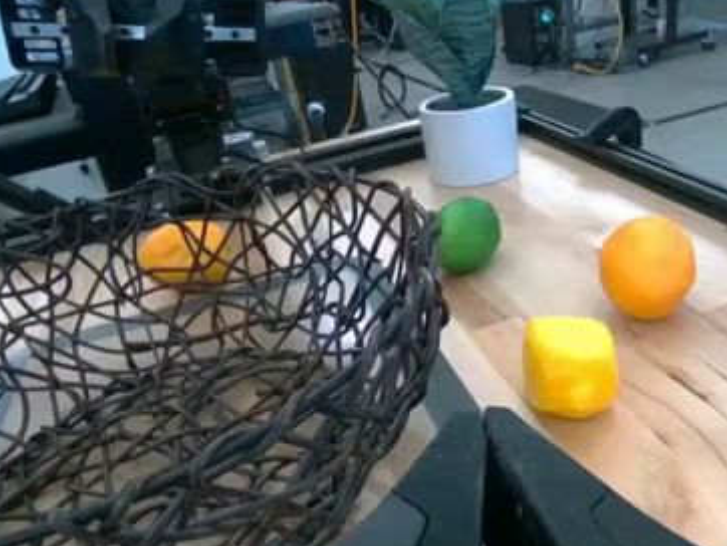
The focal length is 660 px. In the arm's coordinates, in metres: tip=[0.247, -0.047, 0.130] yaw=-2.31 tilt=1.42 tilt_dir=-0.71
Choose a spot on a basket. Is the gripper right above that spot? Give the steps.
Basket: pixel (153, 422)
Where the gripper would land: below the image
Error right in the image ≈ -0.182 m
Error up in the image ≈ 0.205 m
Image right, in the arm's axes = (cos(yaw), sin(yaw)) = (cos(-2.31), sin(-2.31)) = (-0.674, -0.739)
Image up, in the arm's axes = (-sin(yaw), cos(yaw)) = (0.739, -0.674)
Move = error right × image right + error up × image up = -0.182 × (-0.674, -0.739) + 0.205 × (0.739, -0.674) = (0.274, -0.004) m
Target = tip + move = (0.247, -0.047) + (0.274, -0.004) = (0.521, -0.051) m
Length of the move = √(0.274² + (-0.004)²) = 0.274 m
Lined up (within 0.02 m)? 0.274 ≥ 0.02, so no
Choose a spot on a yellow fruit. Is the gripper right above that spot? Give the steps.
Yellow fruit: pixel (573, 374)
Where the gripper would land: below the image
Error right in the image ≈ 0.045 m
Error up in the image ≈ 0.171 m
Image right, in the arm's axes = (cos(yaw), sin(yaw)) = (cos(-2.31), sin(-2.31)) = (-0.674, -0.739)
Image up, in the arm's axes = (-sin(yaw), cos(yaw)) = (0.739, -0.674)
Move = error right × image right + error up × image up = 0.045 × (-0.674, -0.739) + 0.171 × (0.739, -0.674) = (0.096, -0.149) m
Target = tip + move = (0.247, -0.047) + (0.096, -0.149) = (0.343, -0.196) m
Length of the move = √(0.096² + (-0.149)²) = 0.177 m
Lined up (within 0.02 m)? 0.177 ≥ 0.02, so no
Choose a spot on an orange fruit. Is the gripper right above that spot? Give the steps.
Orange fruit: pixel (647, 251)
Where the gripper would land: below the image
Error right in the image ≈ 0.106 m
Error up in the image ≈ 0.256 m
Image right, in the arm's axes = (cos(yaw), sin(yaw)) = (cos(-2.31), sin(-2.31)) = (-0.674, -0.739)
Image up, in the arm's axes = (-sin(yaw), cos(yaw)) = (0.739, -0.674)
Move = error right × image right + error up × image up = 0.106 × (-0.674, -0.739) + 0.256 × (0.739, -0.674) = (0.118, -0.251) m
Target = tip + move = (0.247, -0.047) + (0.118, -0.251) = (0.365, -0.298) m
Length of the move = √(0.118² + (-0.251)²) = 0.277 m
Lined up (within 0.02 m)? 0.277 ≥ 0.02, so no
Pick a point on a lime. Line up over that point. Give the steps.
Lime: pixel (470, 219)
Where the gripper would land: below the image
Error right in the image ≈ 0.012 m
Error up in the image ≈ 0.348 m
Image right, in the arm's axes = (cos(yaw), sin(yaw)) = (cos(-2.31), sin(-2.31)) = (-0.674, -0.739)
Image up, in the arm's axes = (-sin(yaw), cos(yaw)) = (0.739, -0.674)
Move = error right × image right + error up × image up = 0.012 × (-0.674, -0.739) + 0.348 × (0.739, -0.674) = (0.249, -0.243) m
Target = tip + move = (0.247, -0.047) + (0.249, -0.243) = (0.496, -0.290) m
Length of the move = √(0.249² + (-0.243)²) = 0.348 m
Already lined up (within 0.02 m)? 0.348 ≥ 0.02, so no
